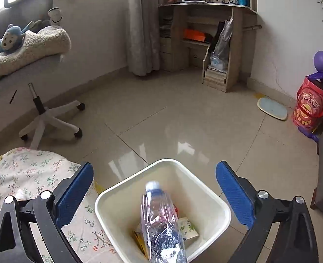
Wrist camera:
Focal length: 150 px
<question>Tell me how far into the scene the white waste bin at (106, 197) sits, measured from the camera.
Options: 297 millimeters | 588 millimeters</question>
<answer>297 millimeters</answer>
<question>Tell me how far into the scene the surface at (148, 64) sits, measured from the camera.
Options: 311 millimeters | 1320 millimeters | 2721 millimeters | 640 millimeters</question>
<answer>1320 millimeters</answer>
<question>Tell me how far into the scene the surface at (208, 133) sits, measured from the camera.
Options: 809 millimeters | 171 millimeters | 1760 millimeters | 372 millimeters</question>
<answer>809 millimeters</answer>
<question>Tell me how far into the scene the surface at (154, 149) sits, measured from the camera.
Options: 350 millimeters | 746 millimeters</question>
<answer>746 millimeters</answer>
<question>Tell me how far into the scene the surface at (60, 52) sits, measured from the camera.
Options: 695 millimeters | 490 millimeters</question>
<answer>490 millimeters</answer>
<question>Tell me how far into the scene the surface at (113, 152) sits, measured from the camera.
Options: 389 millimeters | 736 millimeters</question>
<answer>736 millimeters</answer>
